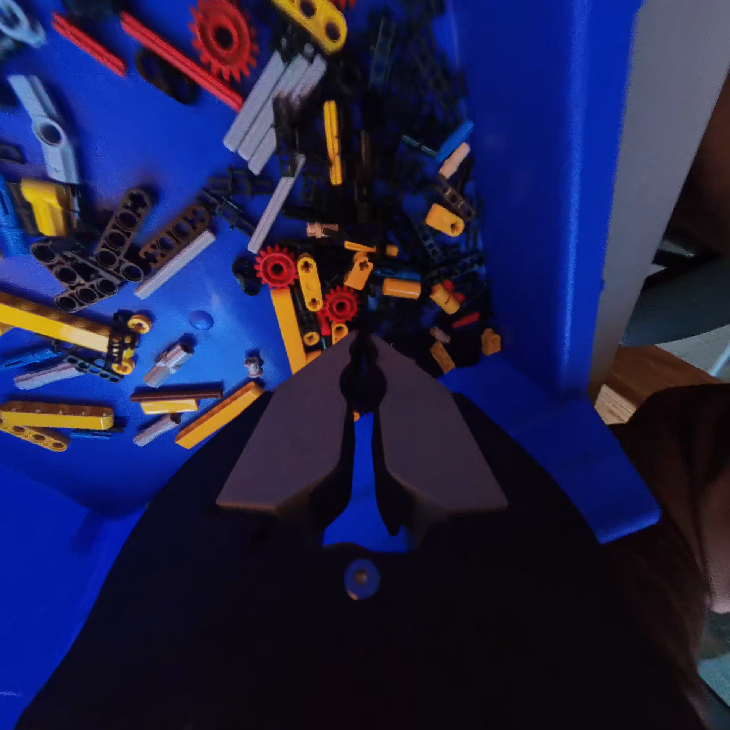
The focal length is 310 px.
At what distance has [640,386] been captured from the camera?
1.978ft

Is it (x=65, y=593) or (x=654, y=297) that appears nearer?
(x=65, y=593)

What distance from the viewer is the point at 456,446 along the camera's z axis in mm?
78

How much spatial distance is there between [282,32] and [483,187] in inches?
3.31

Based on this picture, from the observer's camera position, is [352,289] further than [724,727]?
No

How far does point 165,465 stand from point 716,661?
4090 mm

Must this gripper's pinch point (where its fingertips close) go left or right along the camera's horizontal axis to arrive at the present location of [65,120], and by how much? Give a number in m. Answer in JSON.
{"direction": "left", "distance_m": 0.089}

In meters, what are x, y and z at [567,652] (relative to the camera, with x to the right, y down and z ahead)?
(0.028, 0.040, 0.042)

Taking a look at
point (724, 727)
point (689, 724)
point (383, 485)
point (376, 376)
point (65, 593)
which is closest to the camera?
point (689, 724)

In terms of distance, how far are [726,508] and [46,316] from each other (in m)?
0.33

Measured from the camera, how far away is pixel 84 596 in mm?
166

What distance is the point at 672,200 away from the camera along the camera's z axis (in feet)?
0.51

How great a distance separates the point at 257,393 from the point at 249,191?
3.65 inches

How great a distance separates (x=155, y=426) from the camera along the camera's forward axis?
0.512 ft

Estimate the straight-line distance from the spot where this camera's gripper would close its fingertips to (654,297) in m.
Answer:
0.28

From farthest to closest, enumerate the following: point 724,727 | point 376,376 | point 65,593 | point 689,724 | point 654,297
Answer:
point 724,727 > point 654,297 > point 65,593 > point 376,376 > point 689,724

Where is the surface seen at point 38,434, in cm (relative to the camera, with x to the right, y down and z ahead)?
(-15.7, 3.4, 14.7)

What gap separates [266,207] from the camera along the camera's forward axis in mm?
117

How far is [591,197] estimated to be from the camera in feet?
0.30

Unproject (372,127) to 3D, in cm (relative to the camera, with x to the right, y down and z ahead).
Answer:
(0.3, -8.3, 10.8)

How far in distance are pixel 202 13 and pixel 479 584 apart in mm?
146

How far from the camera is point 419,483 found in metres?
0.07

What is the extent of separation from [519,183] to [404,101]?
0.05 metres

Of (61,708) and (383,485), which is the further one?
(383,485)

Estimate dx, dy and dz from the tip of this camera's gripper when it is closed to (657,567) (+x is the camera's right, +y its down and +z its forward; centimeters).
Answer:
(15.9, 12.5, 1.4)

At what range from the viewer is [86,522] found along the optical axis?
0.18 meters

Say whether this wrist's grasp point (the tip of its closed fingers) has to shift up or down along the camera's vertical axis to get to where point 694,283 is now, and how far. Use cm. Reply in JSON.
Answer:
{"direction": "up", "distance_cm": 5.4}
